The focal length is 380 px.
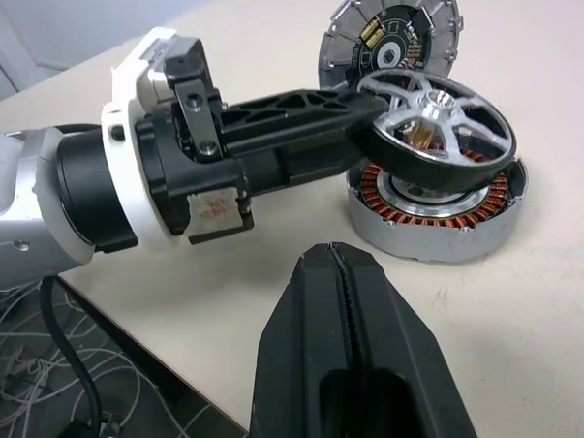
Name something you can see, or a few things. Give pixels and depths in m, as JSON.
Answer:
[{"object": "rotor", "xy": [438, 130], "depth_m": 0.168}, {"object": "housing", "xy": [435, 208], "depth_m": 0.192}, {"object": "lid", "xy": [392, 42], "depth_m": 0.202}]

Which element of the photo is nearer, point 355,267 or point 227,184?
point 355,267

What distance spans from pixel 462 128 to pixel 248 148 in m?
0.098

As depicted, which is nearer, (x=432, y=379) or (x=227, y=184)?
(x=432, y=379)

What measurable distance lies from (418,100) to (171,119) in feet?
0.361

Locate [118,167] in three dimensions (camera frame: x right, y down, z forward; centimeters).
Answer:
(-6.0, -1.8, 13.1)

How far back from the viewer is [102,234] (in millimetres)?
148

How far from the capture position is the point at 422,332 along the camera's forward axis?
6.9 cm

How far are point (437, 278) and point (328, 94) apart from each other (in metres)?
0.105

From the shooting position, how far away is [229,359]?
7.18 inches

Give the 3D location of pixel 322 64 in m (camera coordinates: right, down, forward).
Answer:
(0.015, -0.078, 0.193)

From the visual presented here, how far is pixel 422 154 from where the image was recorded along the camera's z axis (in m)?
0.154

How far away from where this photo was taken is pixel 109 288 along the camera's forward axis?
229mm

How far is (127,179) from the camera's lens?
0.430 ft

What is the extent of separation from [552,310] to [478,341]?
0.121 ft

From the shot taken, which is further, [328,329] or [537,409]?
[537,409]

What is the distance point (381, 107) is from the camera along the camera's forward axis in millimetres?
161

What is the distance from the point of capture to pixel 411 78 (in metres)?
0.188
